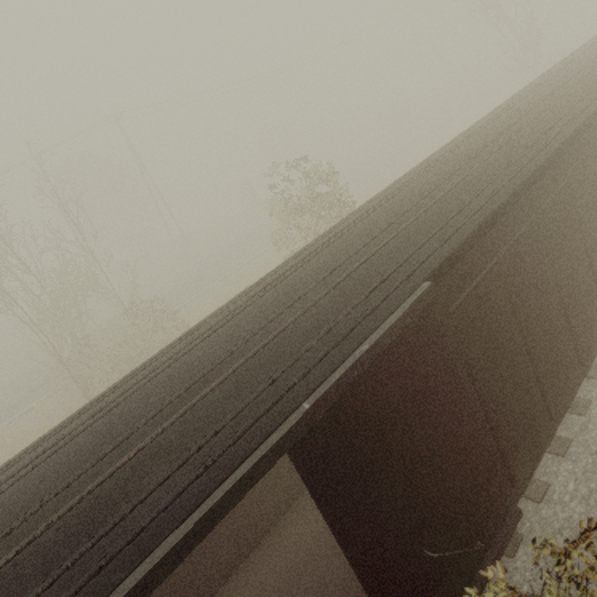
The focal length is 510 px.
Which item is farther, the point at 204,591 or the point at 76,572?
the point at 204,591

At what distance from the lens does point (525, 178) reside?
7.13 metres

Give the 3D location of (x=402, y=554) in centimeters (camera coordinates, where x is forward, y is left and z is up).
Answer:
(548, -111, -267)

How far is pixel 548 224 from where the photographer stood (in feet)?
25.0

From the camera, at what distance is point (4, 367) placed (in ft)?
114

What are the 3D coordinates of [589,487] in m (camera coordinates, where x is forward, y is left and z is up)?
(8.11, -4.69, -3.01)

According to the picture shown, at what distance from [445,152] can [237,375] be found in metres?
6.93

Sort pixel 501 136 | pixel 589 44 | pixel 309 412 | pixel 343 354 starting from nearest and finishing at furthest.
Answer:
1. pixel 309 412
2. pixel 343 354
3. pixel 501 136
4. pixel 589 44

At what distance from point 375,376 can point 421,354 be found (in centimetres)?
77

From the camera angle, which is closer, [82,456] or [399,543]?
[82,456]

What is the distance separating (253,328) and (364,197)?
28.7m

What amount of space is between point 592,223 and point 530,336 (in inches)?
119

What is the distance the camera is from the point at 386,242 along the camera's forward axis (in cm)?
672

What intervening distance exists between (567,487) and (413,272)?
5.06 m

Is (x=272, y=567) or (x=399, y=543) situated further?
(x=272, y=567)

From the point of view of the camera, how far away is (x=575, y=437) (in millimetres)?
8902

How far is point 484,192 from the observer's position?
7157mm

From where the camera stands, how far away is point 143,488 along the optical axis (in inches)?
170

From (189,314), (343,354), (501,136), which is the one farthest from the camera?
(189,314)

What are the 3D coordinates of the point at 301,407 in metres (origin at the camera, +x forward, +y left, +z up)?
(4.56, -0.04, -0.94)

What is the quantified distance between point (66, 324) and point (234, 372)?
1682 cm
